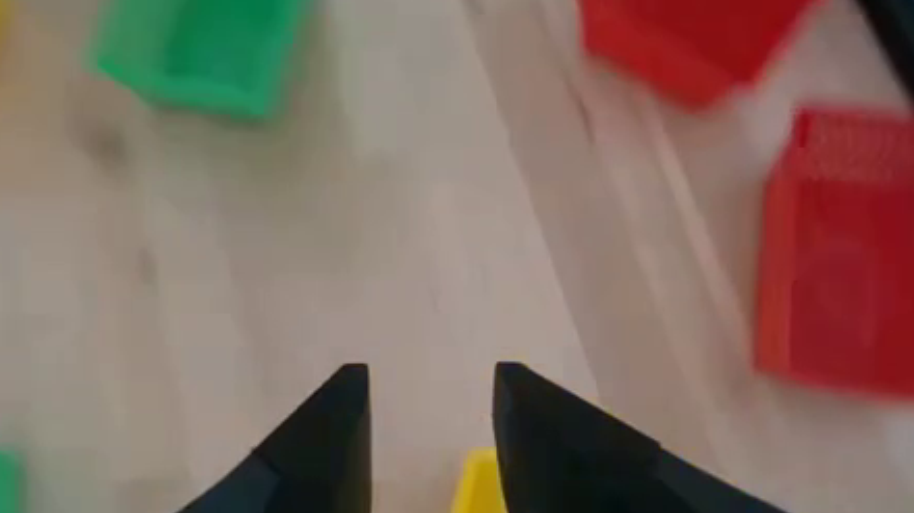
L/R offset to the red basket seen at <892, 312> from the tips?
294 millimeters right.
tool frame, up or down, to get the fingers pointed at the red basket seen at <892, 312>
Down.
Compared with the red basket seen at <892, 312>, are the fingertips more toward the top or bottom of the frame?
Bottom.
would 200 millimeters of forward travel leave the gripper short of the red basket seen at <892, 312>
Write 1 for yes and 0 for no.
1
